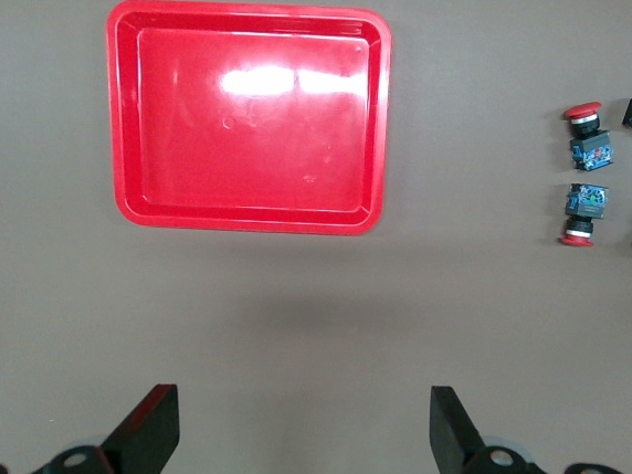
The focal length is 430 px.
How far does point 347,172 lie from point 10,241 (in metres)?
0.461

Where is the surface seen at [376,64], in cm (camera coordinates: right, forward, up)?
(7.2, 50.7, 20.6)

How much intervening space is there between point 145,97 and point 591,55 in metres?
0.555

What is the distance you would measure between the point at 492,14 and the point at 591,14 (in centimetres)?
12.0

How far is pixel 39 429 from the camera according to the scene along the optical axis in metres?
0.645

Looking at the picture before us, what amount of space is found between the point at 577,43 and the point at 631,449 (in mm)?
578

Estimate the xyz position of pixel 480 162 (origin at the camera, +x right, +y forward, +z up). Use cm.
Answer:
(21.0, 53.9, 9.5)

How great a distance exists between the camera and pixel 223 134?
544 millimetres

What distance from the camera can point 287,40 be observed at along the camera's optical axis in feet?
1.698

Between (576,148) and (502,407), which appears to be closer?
(576,148)

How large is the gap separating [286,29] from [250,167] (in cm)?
17.2

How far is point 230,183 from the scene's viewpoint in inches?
21.92

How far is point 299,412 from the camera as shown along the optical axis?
62.0cm

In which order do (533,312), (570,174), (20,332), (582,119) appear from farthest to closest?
1. (20,332)
2. (533,312)
3. (570,174)
4. (582,119)

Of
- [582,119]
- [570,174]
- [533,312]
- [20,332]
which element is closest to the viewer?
[582,119]

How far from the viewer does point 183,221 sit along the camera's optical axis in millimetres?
543

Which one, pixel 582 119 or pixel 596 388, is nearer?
pixel 582 119

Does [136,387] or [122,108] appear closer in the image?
[122,108]

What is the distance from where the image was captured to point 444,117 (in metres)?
0.530

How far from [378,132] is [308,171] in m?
0.102

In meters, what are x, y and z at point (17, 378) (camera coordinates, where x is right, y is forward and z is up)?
(-0.429, 0.628, -0.203)

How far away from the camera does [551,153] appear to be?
1.749 ft

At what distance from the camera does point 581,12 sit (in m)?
0.498
